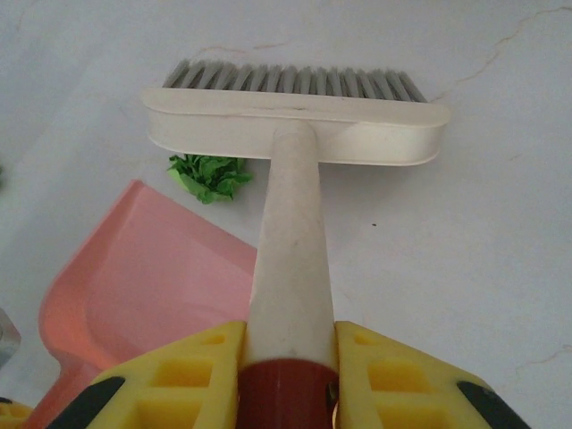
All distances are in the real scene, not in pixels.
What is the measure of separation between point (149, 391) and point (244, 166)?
206 millimetres

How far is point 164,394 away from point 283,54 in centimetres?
26.2

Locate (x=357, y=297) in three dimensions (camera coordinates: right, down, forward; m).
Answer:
(0.047, 0.052, 0.222)

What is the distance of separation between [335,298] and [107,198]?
0.649ft

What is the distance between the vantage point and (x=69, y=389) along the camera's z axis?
21.9 centimetres

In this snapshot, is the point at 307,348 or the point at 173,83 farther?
the point at 173,83

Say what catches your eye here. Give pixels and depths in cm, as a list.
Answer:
- brush [295, 125]: 16.1 cm
- dustpan [152, 286]: 25.8 cm
- desk [465, 268]: 21.0 cm

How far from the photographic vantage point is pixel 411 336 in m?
0.21

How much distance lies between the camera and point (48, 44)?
1.111ft

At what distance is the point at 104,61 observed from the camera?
31.6 cm

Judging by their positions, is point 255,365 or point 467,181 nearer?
point 255,365

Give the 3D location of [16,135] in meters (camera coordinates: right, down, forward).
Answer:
(-0.250, -0.074, 0.324)

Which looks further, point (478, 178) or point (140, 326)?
point (140, 326)

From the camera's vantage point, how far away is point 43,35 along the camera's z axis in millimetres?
343

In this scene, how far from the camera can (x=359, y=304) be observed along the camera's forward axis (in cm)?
22.1

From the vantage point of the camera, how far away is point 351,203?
0.23 metres

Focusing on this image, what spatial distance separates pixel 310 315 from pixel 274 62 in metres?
0.23

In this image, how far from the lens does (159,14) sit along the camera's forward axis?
0.31 meters
